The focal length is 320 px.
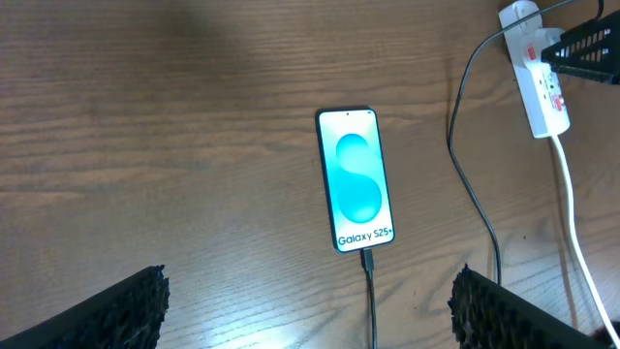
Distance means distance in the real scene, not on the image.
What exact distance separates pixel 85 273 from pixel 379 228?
0.286m

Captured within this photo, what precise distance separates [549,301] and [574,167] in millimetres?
221

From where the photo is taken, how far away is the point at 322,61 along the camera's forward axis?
1.199ft

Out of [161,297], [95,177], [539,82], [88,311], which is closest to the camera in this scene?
[88,311]

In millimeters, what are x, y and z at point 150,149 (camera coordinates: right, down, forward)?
(-151, -24, 292)

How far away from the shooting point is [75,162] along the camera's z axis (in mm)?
270

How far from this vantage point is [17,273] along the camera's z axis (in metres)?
0.249

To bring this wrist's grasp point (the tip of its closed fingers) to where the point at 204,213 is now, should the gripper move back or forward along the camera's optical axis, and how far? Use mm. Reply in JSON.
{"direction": "forward", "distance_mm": 208}

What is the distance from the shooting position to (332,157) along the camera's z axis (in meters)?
0.349

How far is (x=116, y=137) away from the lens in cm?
28.3

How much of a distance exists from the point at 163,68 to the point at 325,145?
179 millimetres

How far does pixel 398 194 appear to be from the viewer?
0.384 m

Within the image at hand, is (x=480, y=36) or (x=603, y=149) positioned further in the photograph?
(x=603, y=149)

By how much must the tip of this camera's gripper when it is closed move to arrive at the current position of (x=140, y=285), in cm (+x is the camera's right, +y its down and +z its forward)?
(-4.4, -0.5, -1.4)

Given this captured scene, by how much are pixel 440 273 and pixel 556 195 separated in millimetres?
254

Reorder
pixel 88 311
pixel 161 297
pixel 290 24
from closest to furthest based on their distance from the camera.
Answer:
pixel 88 311
pixel 161 297
pixel 290 24

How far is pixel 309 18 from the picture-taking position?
0.365 meters

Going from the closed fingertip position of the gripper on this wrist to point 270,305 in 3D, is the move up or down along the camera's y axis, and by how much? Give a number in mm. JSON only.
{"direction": "down", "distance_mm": 98}

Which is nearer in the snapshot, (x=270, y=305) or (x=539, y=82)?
(x=270, y=305)

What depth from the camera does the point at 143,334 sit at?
8.4cm

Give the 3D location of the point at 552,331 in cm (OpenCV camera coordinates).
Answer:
(4.6, 3.0, 6.0)

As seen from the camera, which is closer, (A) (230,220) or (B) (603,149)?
(A) (230,220)

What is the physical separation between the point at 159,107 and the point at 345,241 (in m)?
0.233

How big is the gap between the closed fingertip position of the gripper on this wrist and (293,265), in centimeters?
24.2

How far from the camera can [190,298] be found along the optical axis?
291 millimetres

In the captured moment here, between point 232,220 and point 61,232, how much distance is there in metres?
0.141

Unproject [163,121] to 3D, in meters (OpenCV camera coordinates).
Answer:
(-0.142, -0.051, 0.298)
